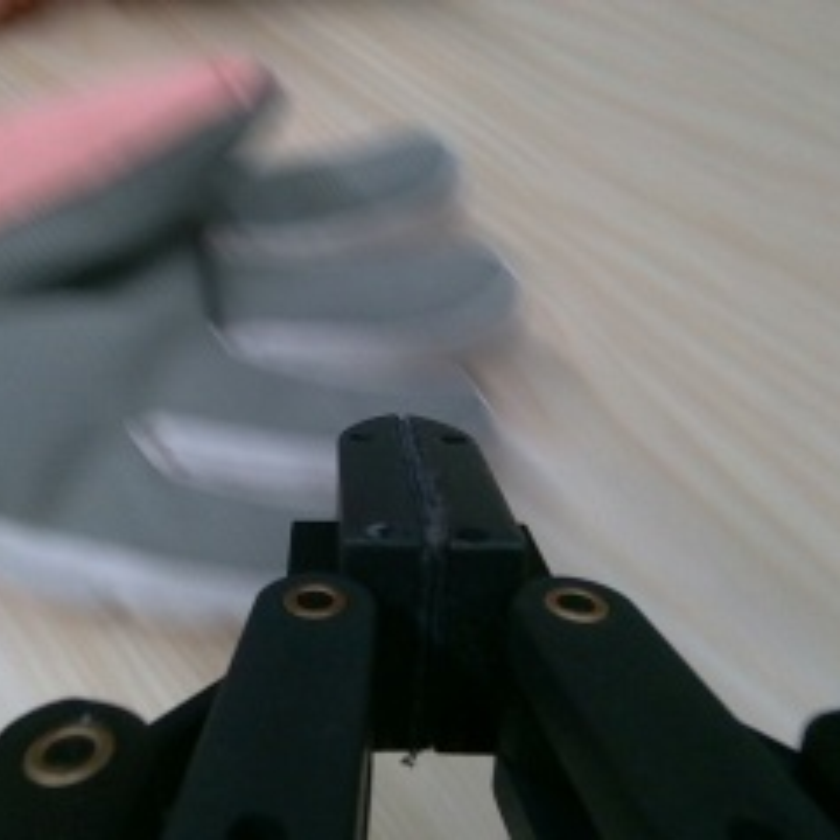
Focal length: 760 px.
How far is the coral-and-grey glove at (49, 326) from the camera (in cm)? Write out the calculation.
Physical span ≈ 9.7 cm
Opposite edges: (49, 106), (49, 593)
Apparent span = 593 − 106 = 487 px
Depth = focal length × physical span / apparent span = 760 × 9.7 / 487 = 15.1 cm
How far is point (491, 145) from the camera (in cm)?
22.4
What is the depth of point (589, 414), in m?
0.18
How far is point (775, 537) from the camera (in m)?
0.16
